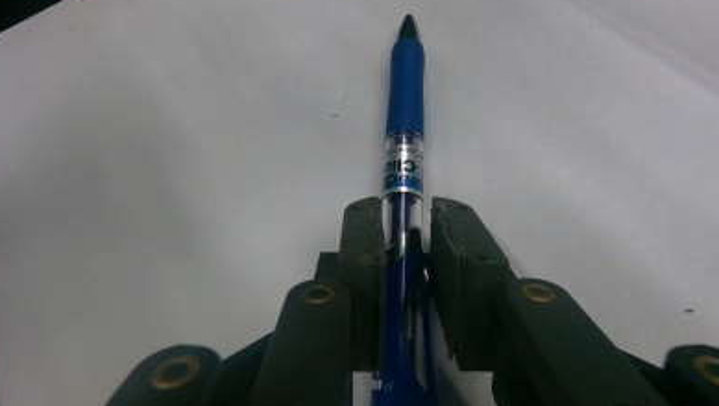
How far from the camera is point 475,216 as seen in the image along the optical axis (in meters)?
0.088

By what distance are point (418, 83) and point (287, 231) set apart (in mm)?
64

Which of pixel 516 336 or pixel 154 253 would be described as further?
pixel 154 253

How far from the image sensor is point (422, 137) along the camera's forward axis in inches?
4.86

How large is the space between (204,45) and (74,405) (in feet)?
0.448

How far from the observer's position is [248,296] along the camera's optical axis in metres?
0.119

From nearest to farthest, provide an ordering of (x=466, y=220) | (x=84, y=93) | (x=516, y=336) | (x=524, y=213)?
(x=516, y=336), (x=466, y=220), (x=524, y=213), (x=84, y=93)

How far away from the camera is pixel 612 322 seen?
98mm

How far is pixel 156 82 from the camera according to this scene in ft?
0.545

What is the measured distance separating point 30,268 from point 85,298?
2.7 centimetres

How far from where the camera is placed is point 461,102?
135 mm

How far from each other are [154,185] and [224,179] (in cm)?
2.7

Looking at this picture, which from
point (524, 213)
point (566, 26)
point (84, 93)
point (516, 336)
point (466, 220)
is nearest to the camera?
point (516, 336)

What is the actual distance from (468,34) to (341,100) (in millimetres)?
53

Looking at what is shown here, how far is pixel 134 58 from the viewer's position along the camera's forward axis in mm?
175

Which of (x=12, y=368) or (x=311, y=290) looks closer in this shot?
(x=311, y=290)

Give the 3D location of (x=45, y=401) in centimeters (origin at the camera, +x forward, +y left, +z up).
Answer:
(11.7, 9.1, -5.7)

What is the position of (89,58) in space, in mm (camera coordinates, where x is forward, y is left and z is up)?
(180, 119, 64)

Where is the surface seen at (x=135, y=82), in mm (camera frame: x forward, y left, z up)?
(168, 92, 50)

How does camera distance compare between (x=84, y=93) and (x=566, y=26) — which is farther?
(x=84, y=93)

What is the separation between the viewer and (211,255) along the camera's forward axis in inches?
5.01

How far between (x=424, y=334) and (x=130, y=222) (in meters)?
0.109

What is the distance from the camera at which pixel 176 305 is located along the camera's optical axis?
12.2 centimetres
